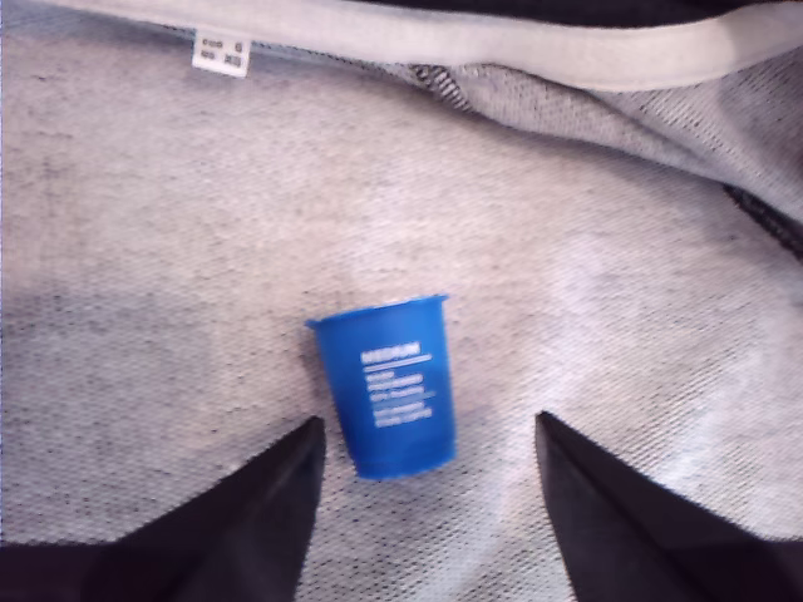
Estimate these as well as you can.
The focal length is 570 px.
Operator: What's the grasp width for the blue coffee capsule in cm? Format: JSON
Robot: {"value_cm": 2.6}
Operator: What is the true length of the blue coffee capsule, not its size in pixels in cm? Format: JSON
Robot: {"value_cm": 3.7}
